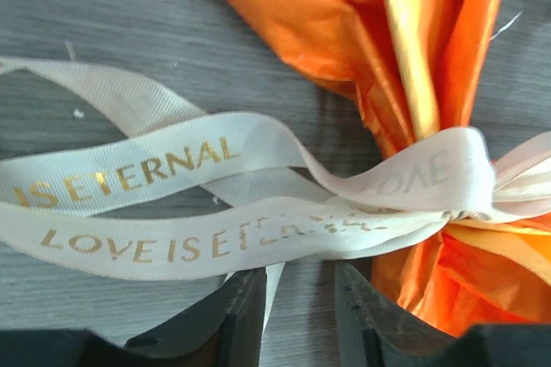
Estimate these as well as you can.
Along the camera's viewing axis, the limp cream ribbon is thirteen centimetres out.
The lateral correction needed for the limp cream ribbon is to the right.
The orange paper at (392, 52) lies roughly eight centimetres from the fingertips.
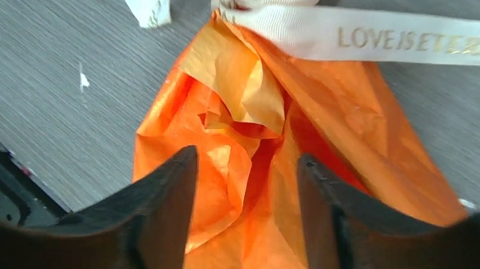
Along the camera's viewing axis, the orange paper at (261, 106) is seventeen centimetres out.
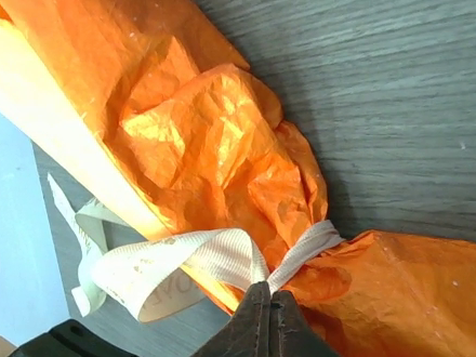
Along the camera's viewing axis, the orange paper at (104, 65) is seventeen centimetres out.
